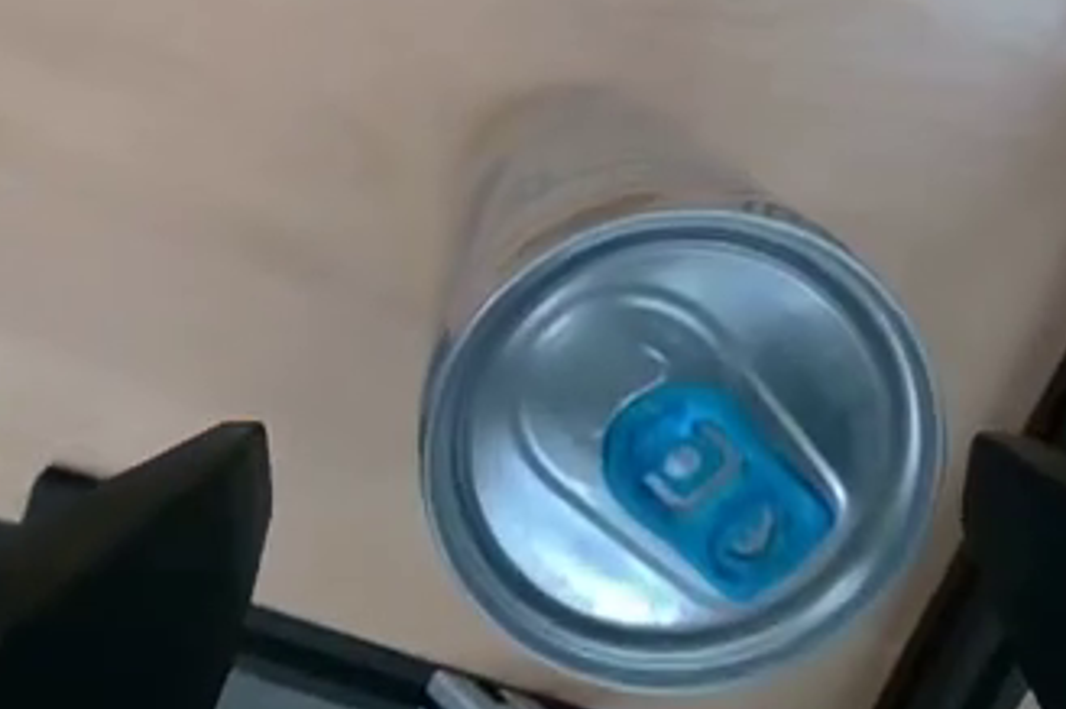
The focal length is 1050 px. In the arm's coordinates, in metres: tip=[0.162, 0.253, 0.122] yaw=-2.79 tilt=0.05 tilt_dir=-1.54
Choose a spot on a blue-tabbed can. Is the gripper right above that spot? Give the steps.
Blue-tabbed can: at (682, 451)
Where the gripper would land: (623, 453)
Gap right in the image ≈ 0.005 m
Gap up in the image ≈ 0.002 m
Image right, in the arm's axes = (cos(yaw), sin(yaw)) = (cos(-2.79), sin(-2.79)) = (-0.939, -0.344)
Image up, in the arm's axes = (-sin(yaw), cos(yaw)) = (0.344, -0.939)
Move = gap right × image right + gap up × image up = 0.005 × (-0.939, -0.344) + 0.002 × (0.344, -0.939) = (-0.004, -0.004) m
Target = tip + move = (0.162, 0.253) + (-0.004, -0.004) = (0.158, 0.249) m
Distance to move = √((-0.004)² + (-0.004)²) = 0.006 m
Lined up (within 0.02 m)? 0.006 < 0.02, so yes
